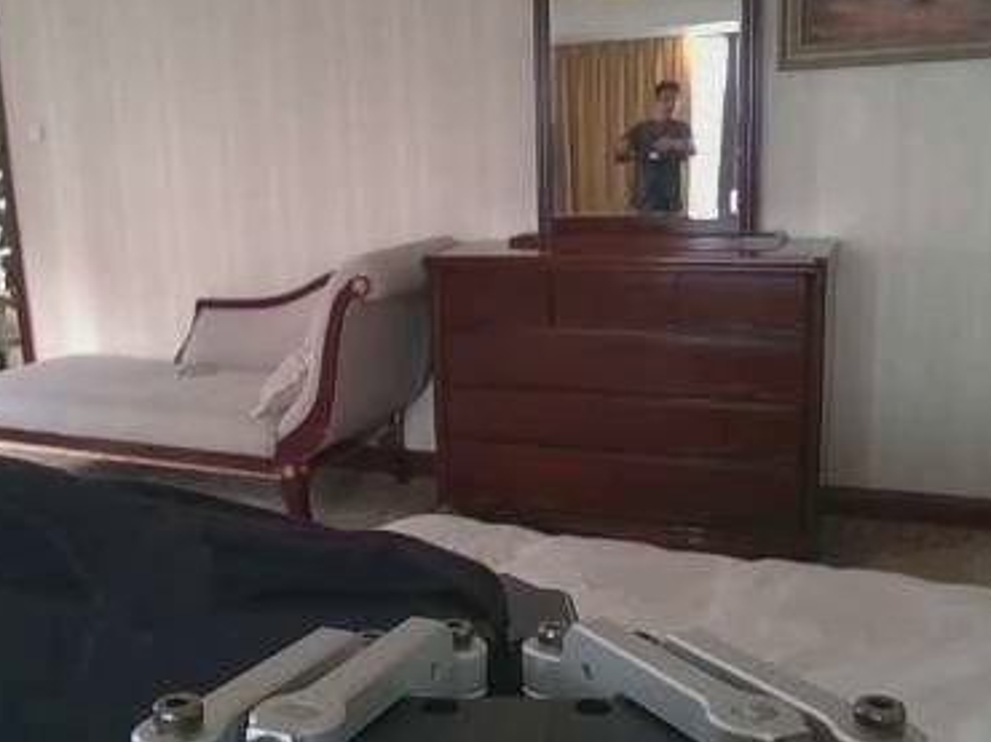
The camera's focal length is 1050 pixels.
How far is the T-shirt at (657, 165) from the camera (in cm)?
328.8
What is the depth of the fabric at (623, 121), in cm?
329.1
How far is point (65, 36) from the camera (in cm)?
415.9
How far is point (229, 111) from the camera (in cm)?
393.5
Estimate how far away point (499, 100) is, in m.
3.518
